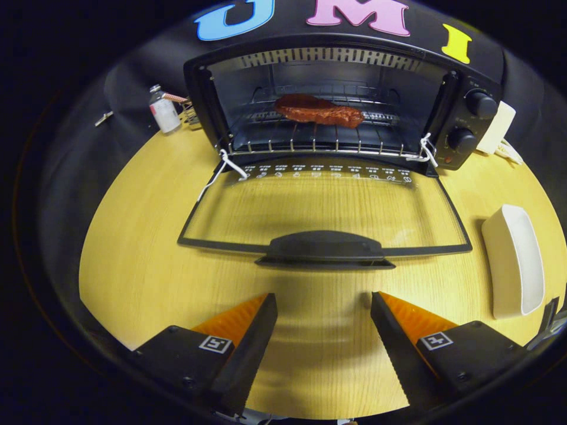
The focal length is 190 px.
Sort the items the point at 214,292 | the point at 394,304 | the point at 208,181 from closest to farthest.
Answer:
the point at 394,304, the point at 214,292, the point at 208,181

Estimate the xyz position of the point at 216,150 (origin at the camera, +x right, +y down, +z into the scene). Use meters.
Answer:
(-0.084, -0.085, 0.214)

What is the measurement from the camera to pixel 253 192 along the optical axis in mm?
222

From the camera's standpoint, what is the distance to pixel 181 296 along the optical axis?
166mm

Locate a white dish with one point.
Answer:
[514, 260]

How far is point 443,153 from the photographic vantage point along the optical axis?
0.506 ft

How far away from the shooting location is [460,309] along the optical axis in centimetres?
9.6

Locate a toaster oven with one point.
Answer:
(345,106)

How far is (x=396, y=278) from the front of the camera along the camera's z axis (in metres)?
0.14

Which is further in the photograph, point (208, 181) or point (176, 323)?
point (208, 181)

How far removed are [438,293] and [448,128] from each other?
0.628 feet

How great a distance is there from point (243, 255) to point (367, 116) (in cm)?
27.0

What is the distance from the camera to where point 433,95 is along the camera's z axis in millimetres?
114

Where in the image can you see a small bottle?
[163, 111]

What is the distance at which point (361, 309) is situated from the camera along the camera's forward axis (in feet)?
0.42

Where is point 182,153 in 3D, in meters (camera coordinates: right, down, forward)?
(-0.203, -0.131, 0.325)

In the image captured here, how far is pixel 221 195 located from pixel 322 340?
0.21 meters

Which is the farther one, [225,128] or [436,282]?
[225,128]

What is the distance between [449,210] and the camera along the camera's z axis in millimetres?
151

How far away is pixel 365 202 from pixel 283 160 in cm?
12.1
